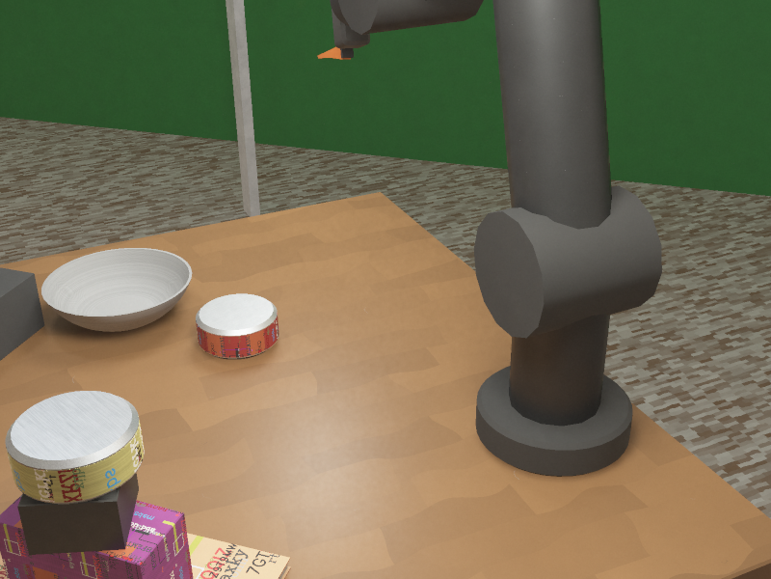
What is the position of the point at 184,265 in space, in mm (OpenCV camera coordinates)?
(-227, -27, 1126)

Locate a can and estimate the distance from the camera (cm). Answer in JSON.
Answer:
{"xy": [237, 326], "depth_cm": 101.7}

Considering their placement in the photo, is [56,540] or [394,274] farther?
[394,274]

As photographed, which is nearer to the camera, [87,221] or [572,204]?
[572,204]

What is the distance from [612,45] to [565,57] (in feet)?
10.15

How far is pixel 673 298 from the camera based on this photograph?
3.07m

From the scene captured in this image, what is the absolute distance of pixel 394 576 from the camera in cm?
75.5

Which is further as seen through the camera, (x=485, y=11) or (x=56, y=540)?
(x=485, y=11)

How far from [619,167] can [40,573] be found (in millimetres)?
3449

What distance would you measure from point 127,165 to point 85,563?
3.61 metres

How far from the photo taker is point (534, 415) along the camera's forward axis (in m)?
0.87

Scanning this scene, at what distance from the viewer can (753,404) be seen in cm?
256.8

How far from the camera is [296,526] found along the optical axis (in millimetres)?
806

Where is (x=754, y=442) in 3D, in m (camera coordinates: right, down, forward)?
(0.896, 0.371, 2.430)

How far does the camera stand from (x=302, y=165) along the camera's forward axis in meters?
4.09

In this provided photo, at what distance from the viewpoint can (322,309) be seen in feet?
3.67

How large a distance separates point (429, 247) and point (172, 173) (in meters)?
2.95

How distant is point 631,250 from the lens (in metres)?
0.79
